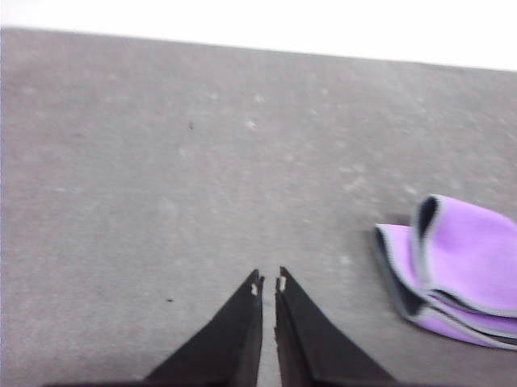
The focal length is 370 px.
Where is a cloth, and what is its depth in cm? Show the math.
Position in the image: (460, 270)
Edge pixels: (445, 197), (445, 336)
Span in the image = 336 - 197 = 139 px
True span ≈ 11.9 cm
Depth = focal length * true span / span in the image = 370 * 11.9 / 139 = 31.7 cm
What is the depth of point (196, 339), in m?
0.082
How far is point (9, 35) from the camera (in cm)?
59.5
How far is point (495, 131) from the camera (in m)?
0.565
